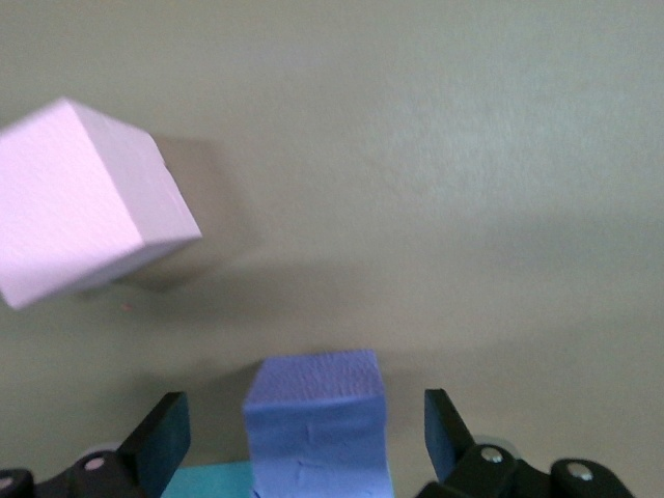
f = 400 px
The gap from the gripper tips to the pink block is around 111 millimetres.
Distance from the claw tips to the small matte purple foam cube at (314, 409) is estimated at 6 millimetres.
